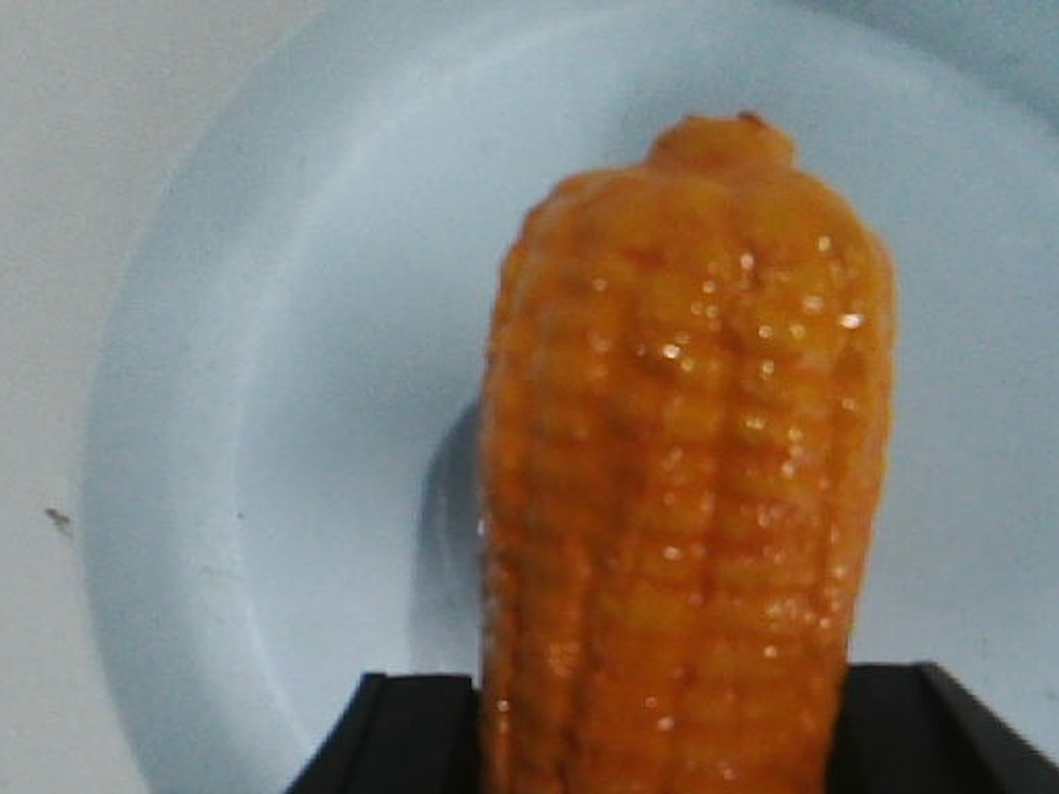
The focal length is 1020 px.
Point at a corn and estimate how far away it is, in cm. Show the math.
Position in the image: (685, 433)
Edges: (487, 548), (863, 562)
Span in pixels = √((863 − 487)² + (562 − 548)²) = 376 px
True span ≈ 3.7 cm
Distance = focal length × true span / span in pixels = 1020 × 3.7 / 376 = 10.0 cm
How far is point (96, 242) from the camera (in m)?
0.16
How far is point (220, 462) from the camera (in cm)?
16.2
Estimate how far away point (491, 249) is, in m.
0.16
